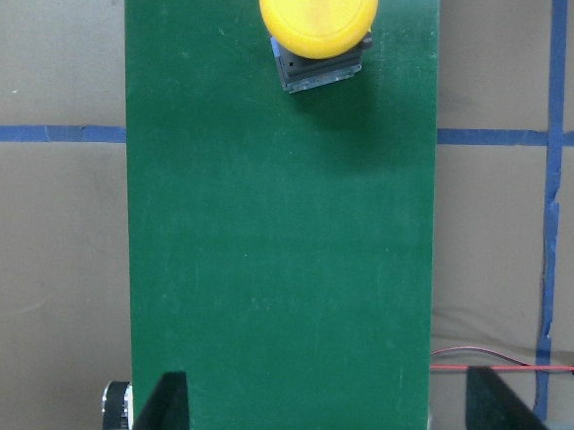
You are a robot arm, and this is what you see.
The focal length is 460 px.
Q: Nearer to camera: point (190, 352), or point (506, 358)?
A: Point (190, 352) is closer.
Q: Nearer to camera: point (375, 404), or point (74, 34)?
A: Point (375, 404) is closer.
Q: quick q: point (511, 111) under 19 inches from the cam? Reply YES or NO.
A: YES
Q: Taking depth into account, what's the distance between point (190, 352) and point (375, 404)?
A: Looks like 3.8 inches.
